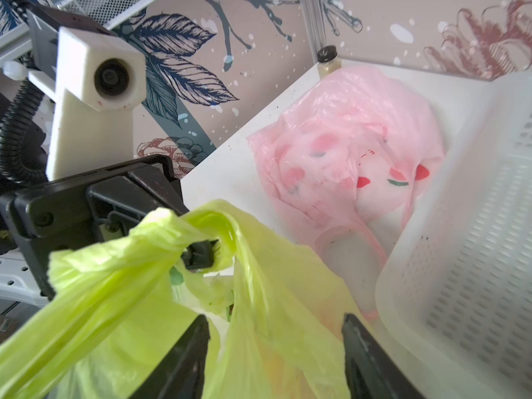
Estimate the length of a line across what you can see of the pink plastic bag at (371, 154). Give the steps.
True size: about 30.3 cm
Endpoints: (286, 222), (430, 109)
Apparent size = sqrt((430 - 286)^2 + (222 - 109)^2) = 183 px
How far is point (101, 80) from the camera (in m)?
0.118
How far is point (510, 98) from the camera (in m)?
0.289
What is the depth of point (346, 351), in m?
0.087
